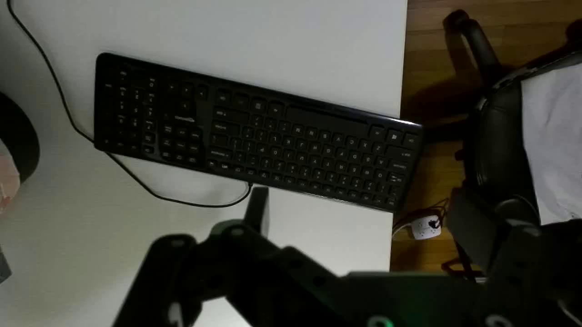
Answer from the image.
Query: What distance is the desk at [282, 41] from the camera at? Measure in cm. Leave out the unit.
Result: 42
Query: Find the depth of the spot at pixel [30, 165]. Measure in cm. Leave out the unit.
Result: 48
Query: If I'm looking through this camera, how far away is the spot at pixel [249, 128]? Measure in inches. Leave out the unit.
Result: 18
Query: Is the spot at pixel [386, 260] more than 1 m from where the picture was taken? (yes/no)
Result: no
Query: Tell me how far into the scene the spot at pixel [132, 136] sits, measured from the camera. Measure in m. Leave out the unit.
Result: 0.46
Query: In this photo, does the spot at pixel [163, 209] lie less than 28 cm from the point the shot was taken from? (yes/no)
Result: no
